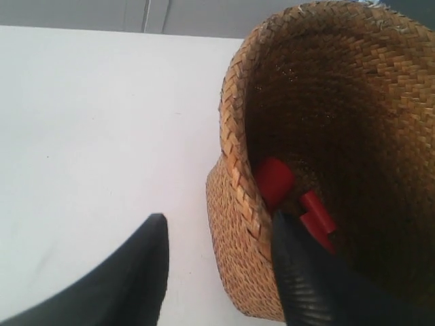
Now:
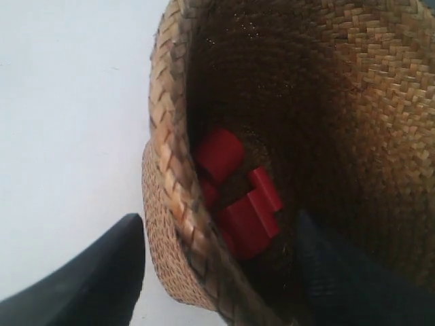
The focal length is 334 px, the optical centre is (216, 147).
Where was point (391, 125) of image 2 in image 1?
[429, 145]
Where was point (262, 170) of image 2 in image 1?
[313, 194]
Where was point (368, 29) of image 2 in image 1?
[395, 63]
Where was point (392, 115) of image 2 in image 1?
[429, 136]
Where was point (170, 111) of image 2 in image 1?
[236, 145]
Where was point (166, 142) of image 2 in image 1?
[235, 166]
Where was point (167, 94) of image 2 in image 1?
[233, 133]
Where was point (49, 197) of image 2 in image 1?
[133, 224]
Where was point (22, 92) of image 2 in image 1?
[108, 140]
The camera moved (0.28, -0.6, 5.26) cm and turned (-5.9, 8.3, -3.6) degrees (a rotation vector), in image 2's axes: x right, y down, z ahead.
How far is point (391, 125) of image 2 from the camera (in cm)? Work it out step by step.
In image 1: (429, 145)
Lens distortion: small
Corrected for the turn = (429, 145) rotated by (5.9, -8.3, 3.6) degrees = (368, 123)
Shift in x = 368 - 391 = -23 px
Pixels from centre = 368 - 216 = 152 px
Depth = (focal length * move right - pixels from centre * move ahead) / shift = (334 * 0.28 - 152 * 5.26) / (-23) = (93.52 - 799.52) / (-23) = -706 / (-23) = 30.7 cm
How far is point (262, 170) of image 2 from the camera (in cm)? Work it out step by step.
In image 1: (313, 194)
Lens distortion: small
Corrected for the turn = (313, 194) rotated by (5.9, -8.3, 3.6) degrees = (260, 163)
Shift in y = 163 - 170 = -7 px, too small to triangulate
Estimated depth ~ 39.4 cm
